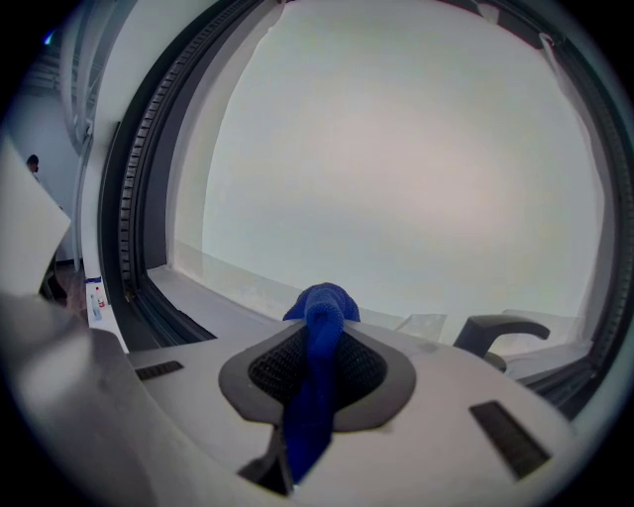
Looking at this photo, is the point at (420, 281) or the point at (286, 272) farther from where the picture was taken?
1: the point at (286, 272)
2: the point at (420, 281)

1

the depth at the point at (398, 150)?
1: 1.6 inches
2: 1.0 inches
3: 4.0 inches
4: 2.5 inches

3

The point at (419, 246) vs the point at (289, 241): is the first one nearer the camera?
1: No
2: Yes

2

